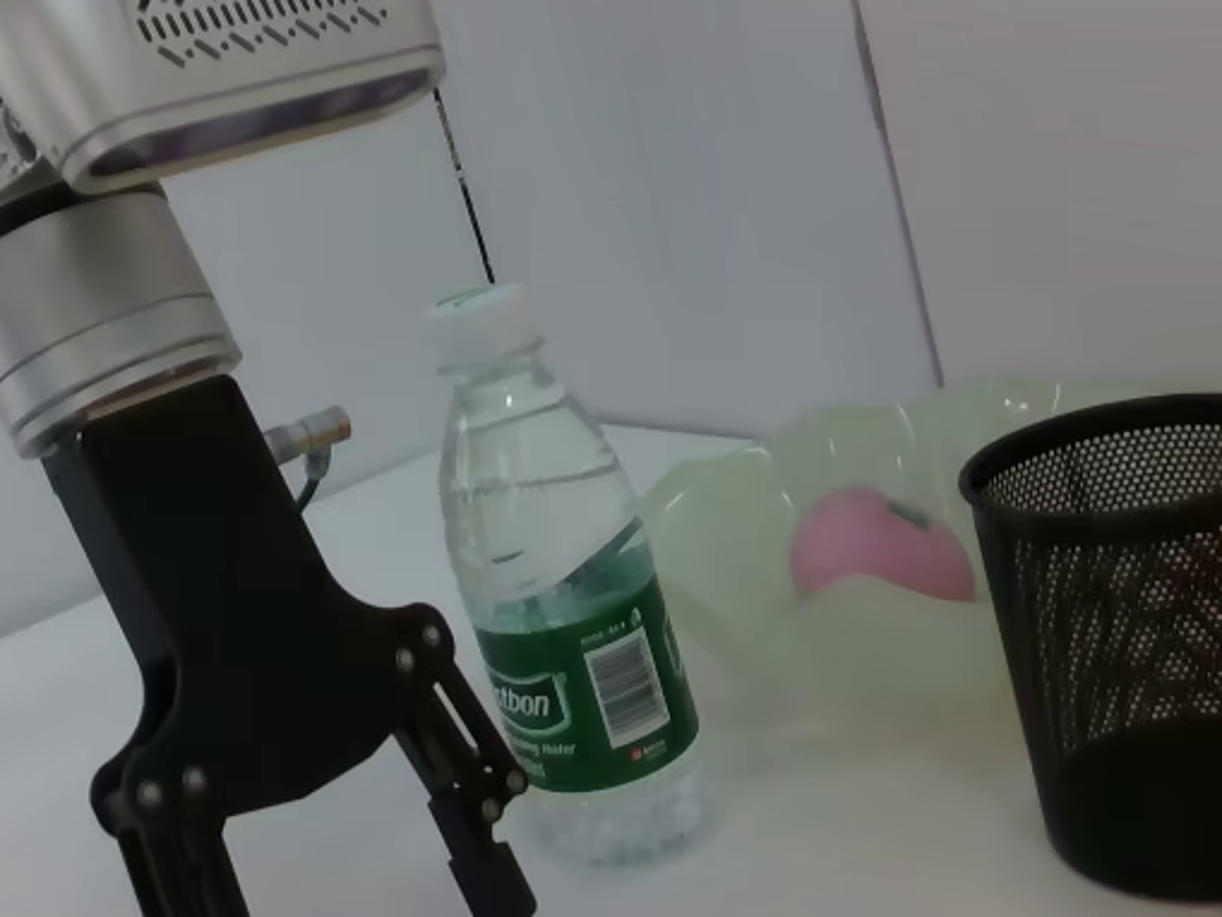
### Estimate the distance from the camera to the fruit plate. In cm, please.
46.7 cm

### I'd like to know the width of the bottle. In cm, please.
5.9 cm

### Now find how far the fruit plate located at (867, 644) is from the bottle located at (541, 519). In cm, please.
12.0 cm

